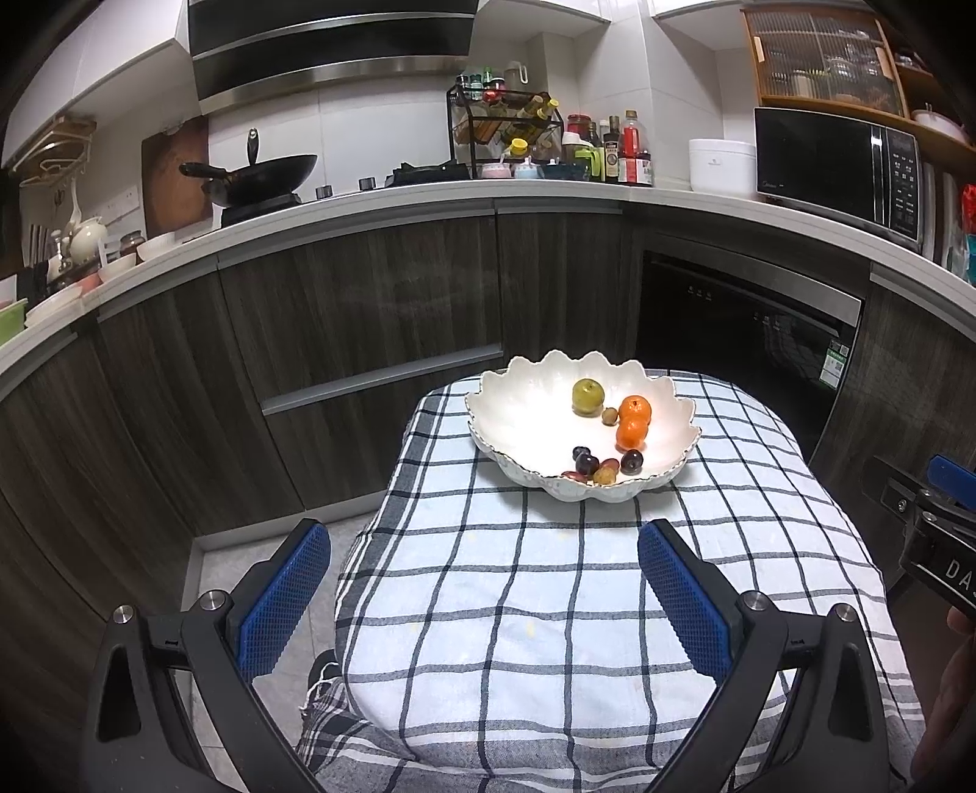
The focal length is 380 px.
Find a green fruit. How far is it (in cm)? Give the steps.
Location: (588, 396)
Edge pixels: (588, 378), (588, 417)
Size in pixels = 417 − 378 = 39 px
Physical size ≈ 5.4 cm
Distance = focal length × physical size ÷ size in pixels = 380 × 5.4 ÷ 39 = 52.6 cm
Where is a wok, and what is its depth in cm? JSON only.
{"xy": [256, 174], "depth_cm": 60.8}
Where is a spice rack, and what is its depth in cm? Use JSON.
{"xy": [506, 122], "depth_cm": 92.7}
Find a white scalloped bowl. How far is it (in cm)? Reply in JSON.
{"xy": [518, 421], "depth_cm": 50.8}
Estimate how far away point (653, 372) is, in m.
0.622
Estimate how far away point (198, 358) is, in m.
0.622
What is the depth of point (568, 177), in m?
0.829
